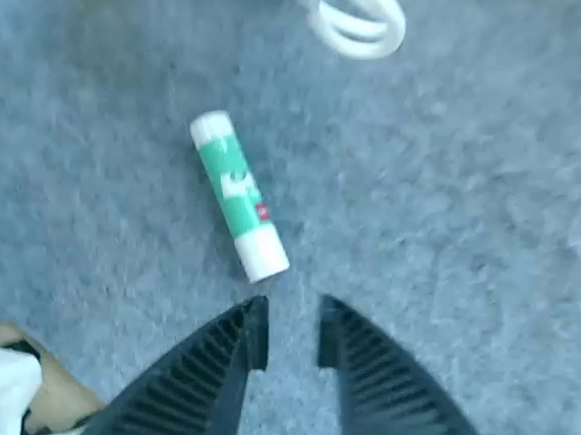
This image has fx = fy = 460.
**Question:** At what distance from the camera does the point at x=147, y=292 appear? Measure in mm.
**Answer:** 230 millimeters

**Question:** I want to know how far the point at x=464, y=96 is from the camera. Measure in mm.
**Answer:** 220 millimeters

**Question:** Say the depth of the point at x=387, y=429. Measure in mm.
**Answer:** 81 millimeters

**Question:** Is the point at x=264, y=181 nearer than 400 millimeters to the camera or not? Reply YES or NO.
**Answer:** YES

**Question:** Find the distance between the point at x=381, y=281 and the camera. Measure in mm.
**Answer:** 216 millimeters

